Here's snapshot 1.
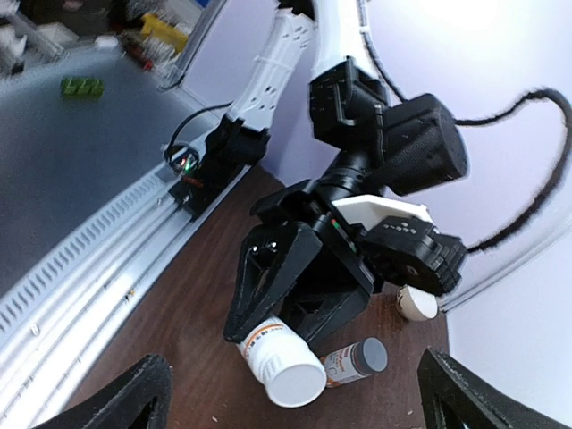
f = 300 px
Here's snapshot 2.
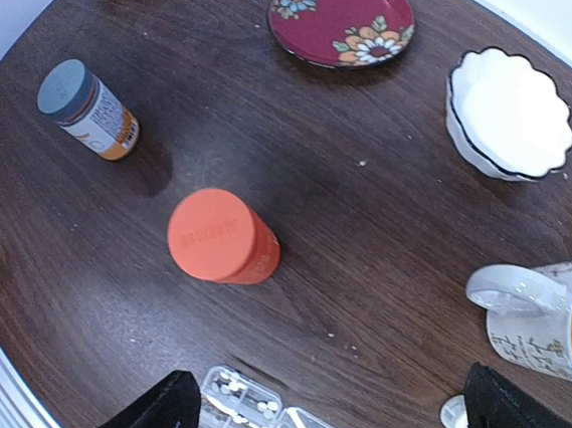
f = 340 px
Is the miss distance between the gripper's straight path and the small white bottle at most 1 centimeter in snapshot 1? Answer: no
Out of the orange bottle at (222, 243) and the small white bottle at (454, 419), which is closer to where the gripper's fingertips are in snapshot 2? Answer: orange bottle
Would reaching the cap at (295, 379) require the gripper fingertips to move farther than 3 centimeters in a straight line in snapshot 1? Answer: yes
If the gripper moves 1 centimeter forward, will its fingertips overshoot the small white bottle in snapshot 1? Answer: no
